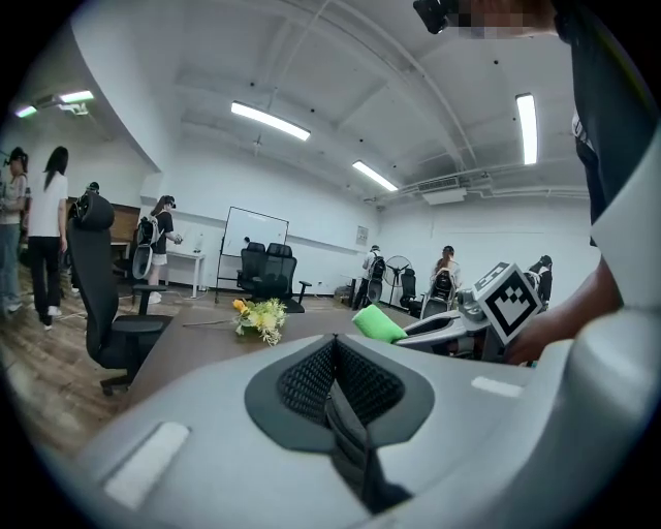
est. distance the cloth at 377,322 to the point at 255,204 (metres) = 3.44
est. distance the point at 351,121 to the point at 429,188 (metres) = 2.06
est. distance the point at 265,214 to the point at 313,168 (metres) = 1.51
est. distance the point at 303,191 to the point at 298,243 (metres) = 1.23
